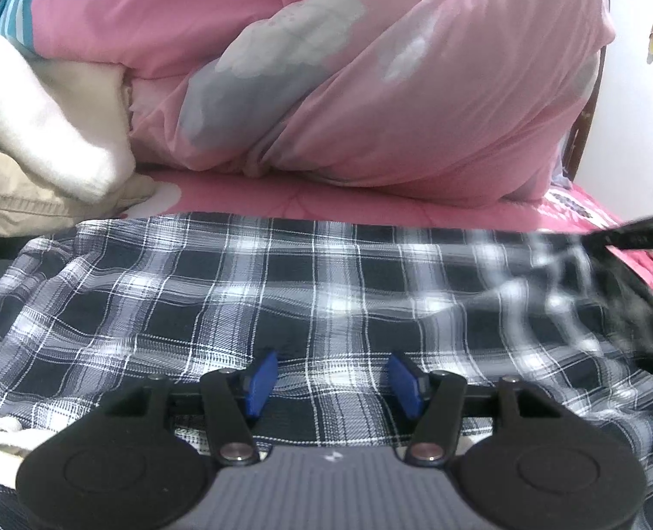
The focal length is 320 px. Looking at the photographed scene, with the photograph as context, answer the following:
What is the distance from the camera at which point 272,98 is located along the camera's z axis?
229 mm

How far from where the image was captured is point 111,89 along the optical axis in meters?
0.255

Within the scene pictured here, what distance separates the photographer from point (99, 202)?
0.220m

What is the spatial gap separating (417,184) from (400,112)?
4.60 inches

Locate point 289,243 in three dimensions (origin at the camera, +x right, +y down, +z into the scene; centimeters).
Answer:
(-2.8, -1.6, 24.1)

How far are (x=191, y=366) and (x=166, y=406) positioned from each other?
2.59 inches

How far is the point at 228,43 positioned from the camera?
22.1 cm

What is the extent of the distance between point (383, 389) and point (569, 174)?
2.308 meters

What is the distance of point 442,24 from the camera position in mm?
170

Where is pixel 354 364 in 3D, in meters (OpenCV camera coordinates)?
(0.014, 0.049, 0.154)

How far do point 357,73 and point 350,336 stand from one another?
0.596 feet

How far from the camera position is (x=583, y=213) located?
0.538m

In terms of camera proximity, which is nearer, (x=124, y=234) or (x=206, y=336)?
(x=206, y=336)

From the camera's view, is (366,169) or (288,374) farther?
(366,169)

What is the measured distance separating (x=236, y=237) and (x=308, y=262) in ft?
0.197

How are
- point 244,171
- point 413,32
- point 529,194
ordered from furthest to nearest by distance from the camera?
point 529,194
point 244,171
point 413,32

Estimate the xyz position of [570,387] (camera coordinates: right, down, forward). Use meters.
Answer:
(0.146, 0.071, 0.142)

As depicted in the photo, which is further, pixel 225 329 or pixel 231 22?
pixel 231 22

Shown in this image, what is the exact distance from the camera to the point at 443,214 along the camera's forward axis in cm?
34.3

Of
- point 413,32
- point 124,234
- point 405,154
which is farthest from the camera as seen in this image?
point 405,154

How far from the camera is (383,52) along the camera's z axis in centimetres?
19.2

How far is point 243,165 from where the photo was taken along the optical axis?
1.072ft

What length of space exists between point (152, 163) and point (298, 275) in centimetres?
24.8
